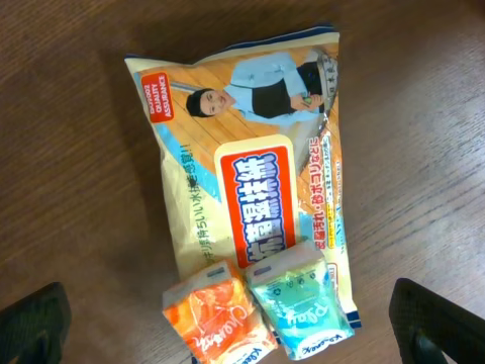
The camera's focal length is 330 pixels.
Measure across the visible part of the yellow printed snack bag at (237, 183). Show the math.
Actual size ~ 11.7 cm
Endpoints: (164, 189), (340, 176)
Size in pixels = sqrt((340 - 164)**2 + (189 - 176)**2) = 176 px
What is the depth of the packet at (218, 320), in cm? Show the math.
Actual size ~ 5.0 cm
Endpoints: (183, 340), (252, 303)
Size in pixels = sqrt((252 - 183)**2 + (340 - 303)**2) = 78 px
Depth = focal length * actual size / size in pixels = 330 * 5.0 / 78 = 21.2 cm
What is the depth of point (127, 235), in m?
0.247
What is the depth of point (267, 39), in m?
0.211
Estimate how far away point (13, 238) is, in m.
0.239
